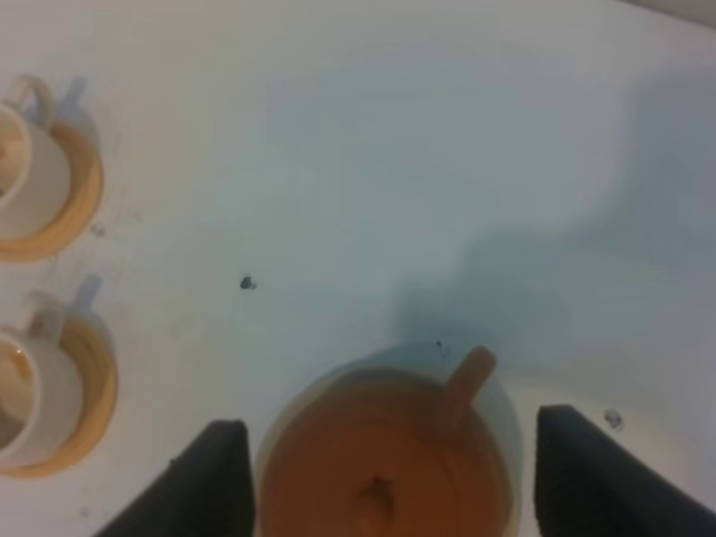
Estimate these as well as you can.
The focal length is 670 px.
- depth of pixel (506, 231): 0.308 m
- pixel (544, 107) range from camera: 0.320 m
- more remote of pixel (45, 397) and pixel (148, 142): Pixel (148, 142)
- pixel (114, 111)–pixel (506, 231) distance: 0.201 m
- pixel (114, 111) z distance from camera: 0.339 m
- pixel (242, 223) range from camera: 0.319 m
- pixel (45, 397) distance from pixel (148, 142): 0.130 m
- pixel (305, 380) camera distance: 0.298 m
